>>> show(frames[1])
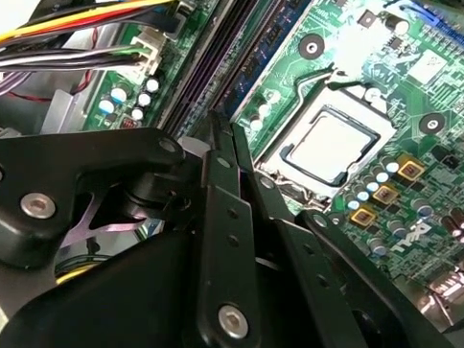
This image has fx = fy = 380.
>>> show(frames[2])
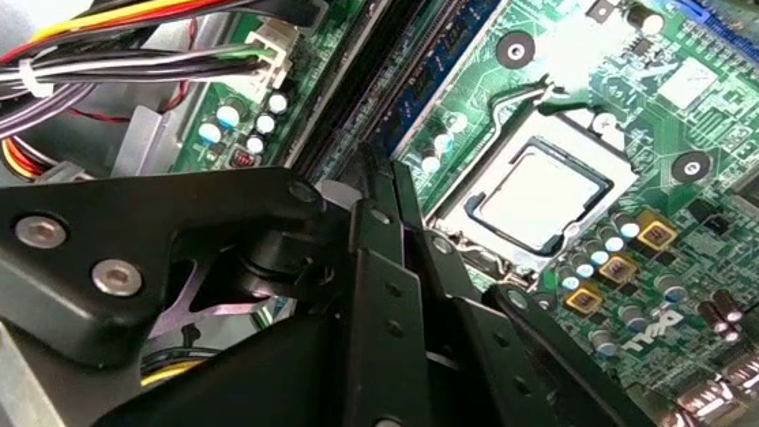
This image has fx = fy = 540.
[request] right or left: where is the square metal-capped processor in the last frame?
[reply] right
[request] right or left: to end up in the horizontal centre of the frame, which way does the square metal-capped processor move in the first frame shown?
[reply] left
